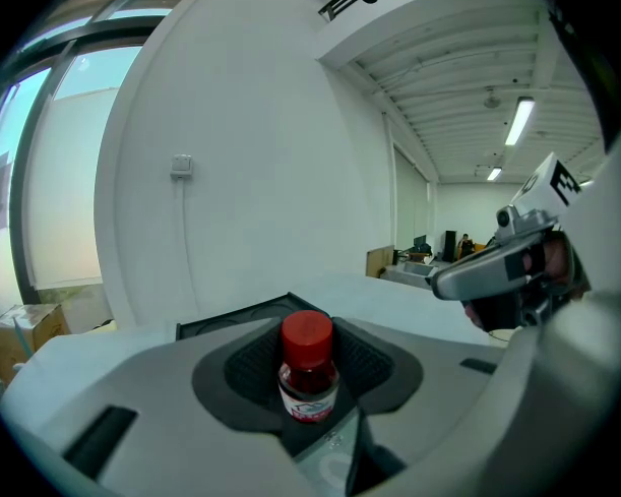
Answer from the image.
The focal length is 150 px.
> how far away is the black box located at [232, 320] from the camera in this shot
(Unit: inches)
9.8 in.
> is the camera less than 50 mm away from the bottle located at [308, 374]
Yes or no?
No.
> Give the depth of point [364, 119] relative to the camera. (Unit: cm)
118.4 cm.
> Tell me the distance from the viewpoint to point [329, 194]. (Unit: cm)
97.3 cm.
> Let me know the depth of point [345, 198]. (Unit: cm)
108.1 cm.
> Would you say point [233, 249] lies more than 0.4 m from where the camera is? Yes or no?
Yes.
